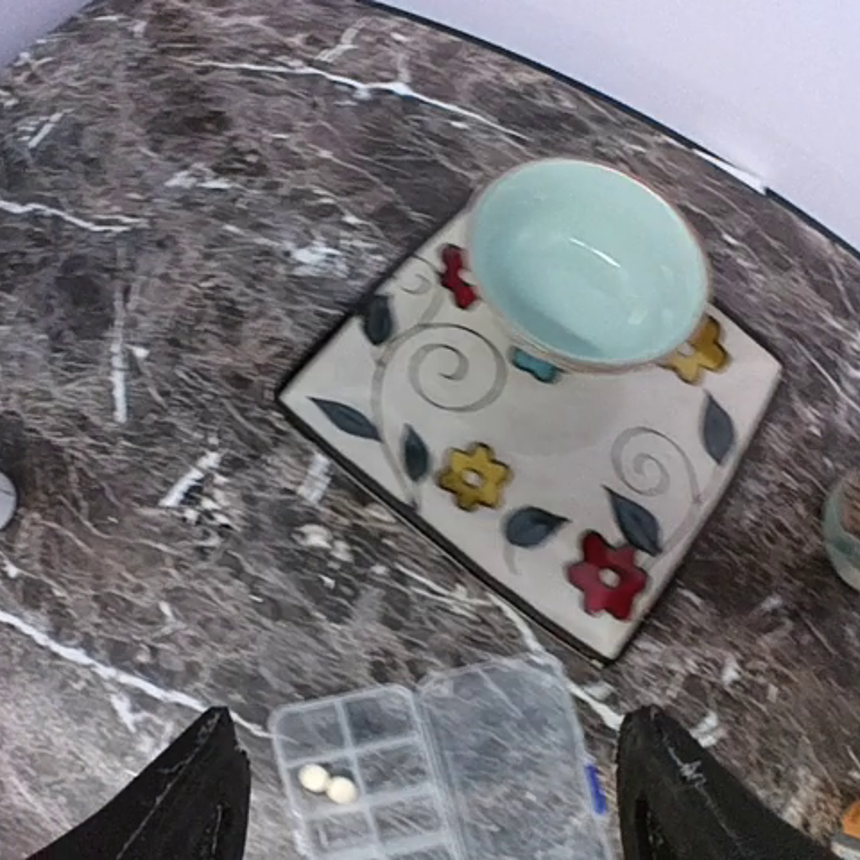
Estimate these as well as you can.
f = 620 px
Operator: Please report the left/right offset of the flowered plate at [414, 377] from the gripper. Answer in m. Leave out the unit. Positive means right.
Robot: -0.010
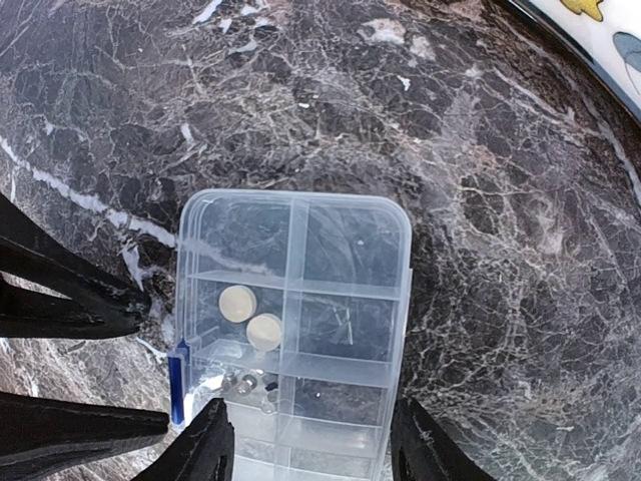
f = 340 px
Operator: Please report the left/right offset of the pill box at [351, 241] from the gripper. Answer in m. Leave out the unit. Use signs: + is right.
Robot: 0.012
